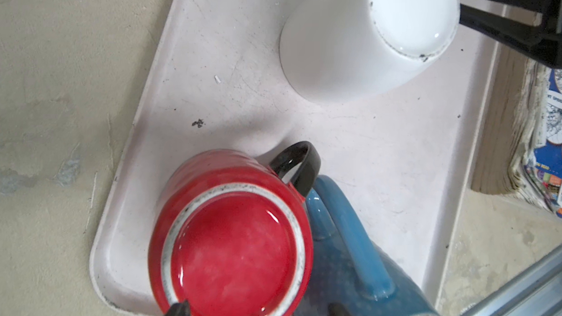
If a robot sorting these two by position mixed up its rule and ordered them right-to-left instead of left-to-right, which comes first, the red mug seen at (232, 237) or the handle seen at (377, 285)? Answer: The handle.
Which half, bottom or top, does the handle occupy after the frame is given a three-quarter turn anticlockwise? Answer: Bottom.
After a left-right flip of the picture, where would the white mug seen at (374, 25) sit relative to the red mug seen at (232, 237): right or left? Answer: Left.
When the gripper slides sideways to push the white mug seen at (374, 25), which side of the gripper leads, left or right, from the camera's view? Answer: Right.
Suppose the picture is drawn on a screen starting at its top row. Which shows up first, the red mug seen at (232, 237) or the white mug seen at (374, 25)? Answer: The white mug.
